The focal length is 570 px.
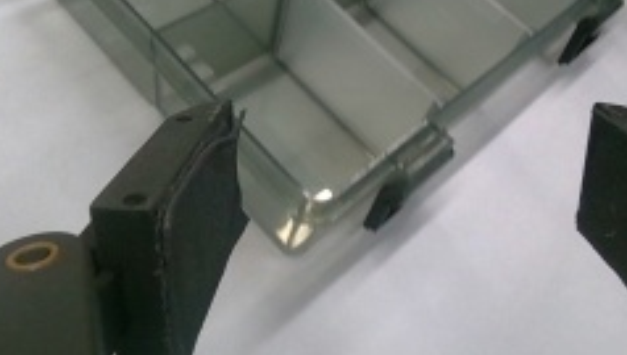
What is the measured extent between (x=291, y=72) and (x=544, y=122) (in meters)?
0.100

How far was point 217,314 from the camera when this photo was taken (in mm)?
161

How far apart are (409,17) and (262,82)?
62 mm

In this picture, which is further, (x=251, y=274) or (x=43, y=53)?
(x=43, y=53)

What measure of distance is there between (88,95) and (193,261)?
11.9cm

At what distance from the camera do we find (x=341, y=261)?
6.85 inches

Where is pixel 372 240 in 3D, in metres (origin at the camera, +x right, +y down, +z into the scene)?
(0.019, 0.019, 0.179)

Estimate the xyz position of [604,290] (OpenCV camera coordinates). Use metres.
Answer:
(0.097, 0.038, 0.186)

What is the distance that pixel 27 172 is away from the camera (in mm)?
169

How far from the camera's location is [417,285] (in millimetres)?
175

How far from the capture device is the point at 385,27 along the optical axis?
223 millimetres

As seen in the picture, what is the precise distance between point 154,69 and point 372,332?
0.097m

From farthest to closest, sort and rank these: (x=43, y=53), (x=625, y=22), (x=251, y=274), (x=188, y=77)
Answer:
1. (x=625, y=22)
2. (x=43, y=53)
3. (x=251, y=274)
4. (x=188, y=77)

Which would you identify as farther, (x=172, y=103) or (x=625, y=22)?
(x=625, y=22)

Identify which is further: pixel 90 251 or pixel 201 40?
pixel 201 40

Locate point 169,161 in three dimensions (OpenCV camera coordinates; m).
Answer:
(-0.021, -0.002, 0.084)

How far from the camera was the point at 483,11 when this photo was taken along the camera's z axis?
185 millimetres

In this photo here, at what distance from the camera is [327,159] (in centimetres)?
18.9

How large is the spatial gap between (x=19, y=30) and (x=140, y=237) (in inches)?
5.93

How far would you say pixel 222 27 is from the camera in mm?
170

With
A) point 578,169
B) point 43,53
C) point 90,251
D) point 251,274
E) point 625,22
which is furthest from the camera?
point 625,22

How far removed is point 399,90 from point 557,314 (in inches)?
3.43

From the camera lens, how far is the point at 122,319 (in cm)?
7.5
